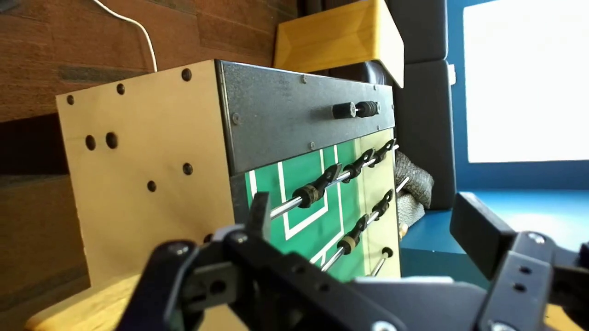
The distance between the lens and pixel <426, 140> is 9.4 feet.
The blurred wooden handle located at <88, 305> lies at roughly 0.8 feet from the camera.
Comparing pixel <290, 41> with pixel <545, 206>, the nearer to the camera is pixel <290, 41>.
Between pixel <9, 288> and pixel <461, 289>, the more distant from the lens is pixel <9, 288>.
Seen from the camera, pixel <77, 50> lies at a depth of 3.6 feet.
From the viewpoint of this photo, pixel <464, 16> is 11.0 feet away.
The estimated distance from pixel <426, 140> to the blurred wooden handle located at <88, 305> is 9.6 feet.
